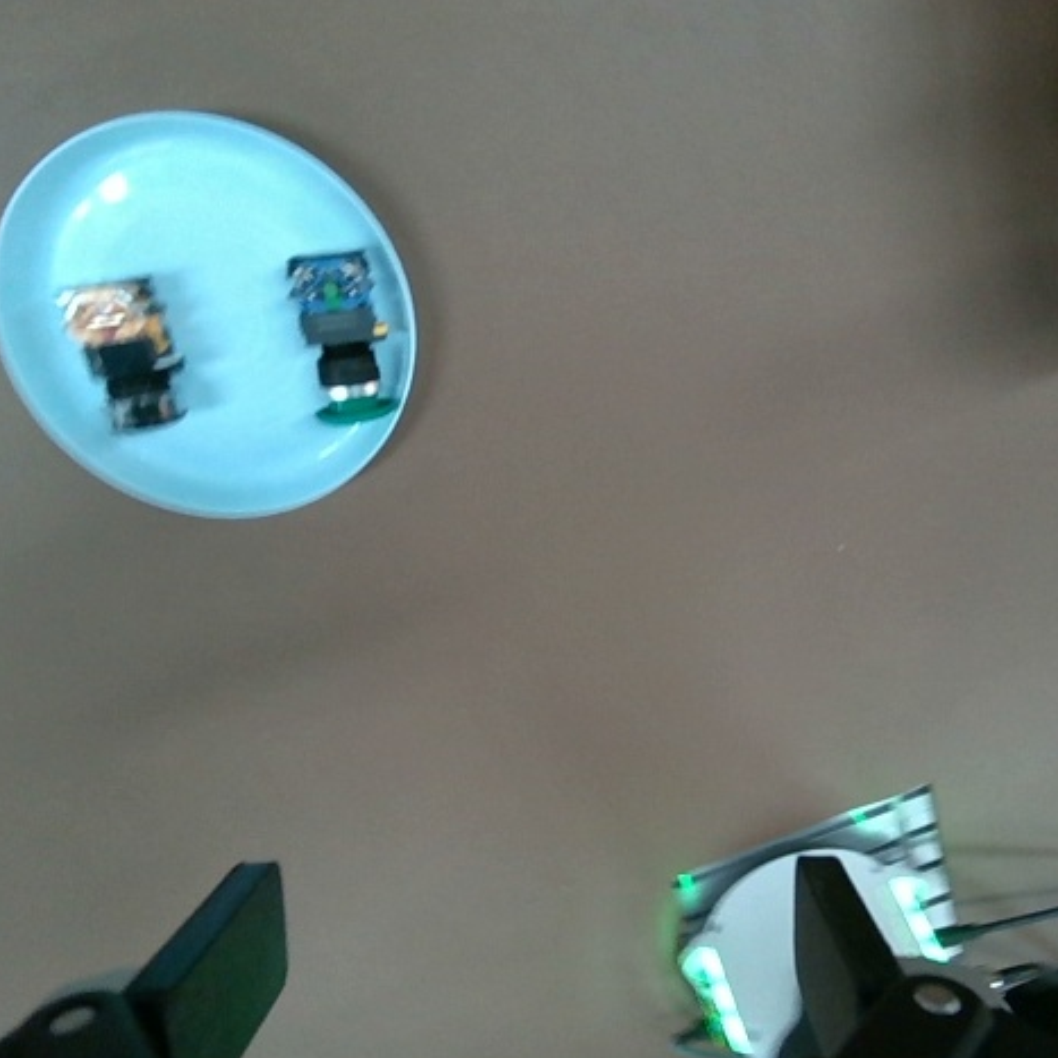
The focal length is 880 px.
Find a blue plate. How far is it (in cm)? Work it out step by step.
Location: (202, 316)
Edges: (64, 451), (338, 178)
Apparent size = √((338 - 64)² + (451 - 178)²) = 387 px
Physical size ≈ 18.7 cm
Depth = focal length · physical size / apparent size = 880 · 18.7 / 387 = 42.5 cm
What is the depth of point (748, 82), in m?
0.413
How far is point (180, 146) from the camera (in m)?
0.385
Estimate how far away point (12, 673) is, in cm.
48.1
